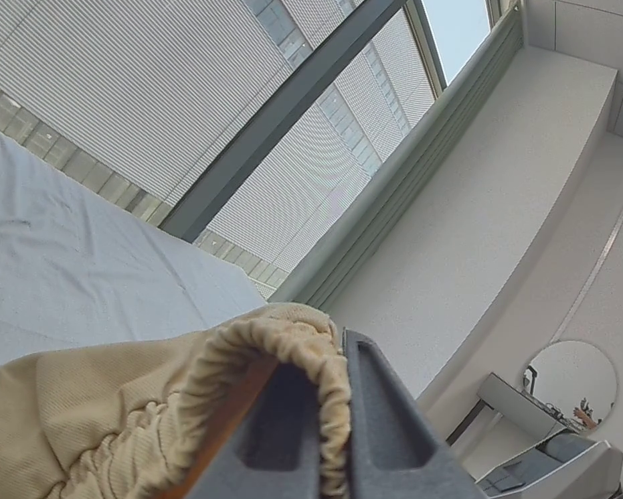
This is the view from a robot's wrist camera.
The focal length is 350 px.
Estimate the true distance between pixel (161, 113) and pixel (134, 171). Measure in metres. Just the number. -> 0.25
Give the depth of pixel (122, 26) relative to the camera. Measure in metres. Just the number. -> 0.89
What's the as-the-crow-flies distance from pixel (54, 240) to pixel (269, 66)? Measure in metres. Just the number. -> 1.08
Estimate the depth separation of pixel (557, 320) relative to pixel (269, 66). Measure in metres. Just the number. -> 0.87
Give an estimate of the distance between pixel (557, 320) and pixel (553, 326). Measure in metres. Just the number. -> 0.05
